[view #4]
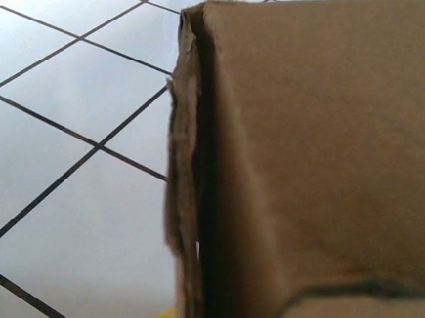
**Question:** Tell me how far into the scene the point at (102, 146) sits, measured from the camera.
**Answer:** 24.8 centimeters

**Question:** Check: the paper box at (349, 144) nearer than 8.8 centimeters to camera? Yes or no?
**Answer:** yes

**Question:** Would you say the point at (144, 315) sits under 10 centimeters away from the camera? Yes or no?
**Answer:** no

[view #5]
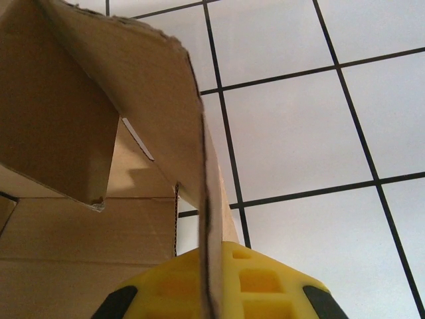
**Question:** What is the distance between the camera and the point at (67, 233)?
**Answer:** 20.1 centimeters

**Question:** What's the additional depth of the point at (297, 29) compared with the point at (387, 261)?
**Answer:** 6.0 centimeters

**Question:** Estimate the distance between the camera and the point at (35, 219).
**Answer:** 20.6 centimeters

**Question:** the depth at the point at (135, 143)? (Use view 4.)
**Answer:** 25.3 centimeters

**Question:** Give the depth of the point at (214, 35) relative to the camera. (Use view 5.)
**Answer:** 24.2 centimeters

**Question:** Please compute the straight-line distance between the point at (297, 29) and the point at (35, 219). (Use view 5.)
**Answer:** 27.3 centimeters

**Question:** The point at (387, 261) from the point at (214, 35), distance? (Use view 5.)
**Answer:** 22.8 centimeters

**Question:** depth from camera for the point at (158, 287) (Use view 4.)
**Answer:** 18.3 centimeters

